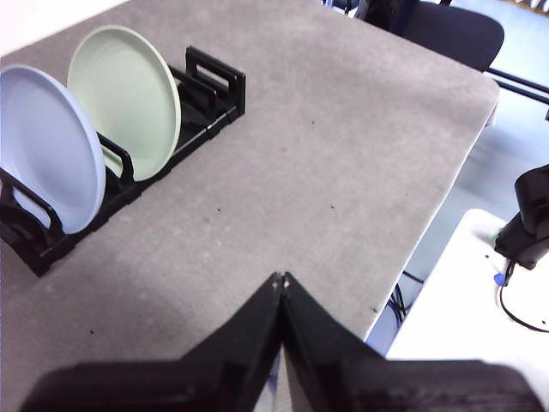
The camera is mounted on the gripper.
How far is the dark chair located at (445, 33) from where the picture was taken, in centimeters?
145.4 cm, roughly.
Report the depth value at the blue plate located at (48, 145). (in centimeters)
About 47.3 cm.
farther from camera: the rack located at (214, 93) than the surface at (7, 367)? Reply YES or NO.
YES
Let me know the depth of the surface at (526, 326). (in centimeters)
Looks like 48.9 cm.
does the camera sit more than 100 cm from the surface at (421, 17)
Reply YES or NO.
YES
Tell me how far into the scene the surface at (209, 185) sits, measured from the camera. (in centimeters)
Roughly 57.6 cm from the viewpoint.
